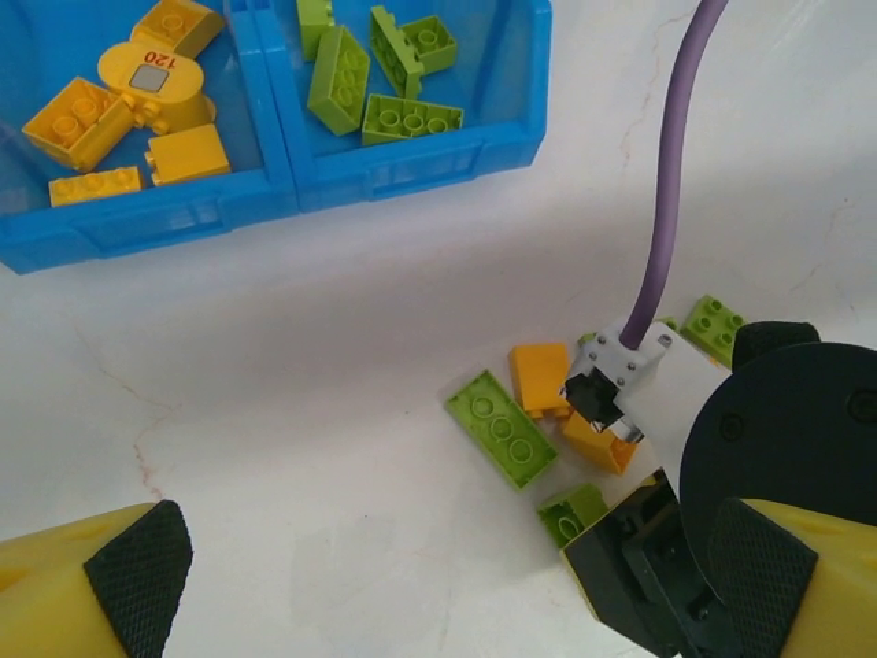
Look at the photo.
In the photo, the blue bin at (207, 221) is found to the left of the gripper.
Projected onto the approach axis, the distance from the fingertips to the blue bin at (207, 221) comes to 224 mm.
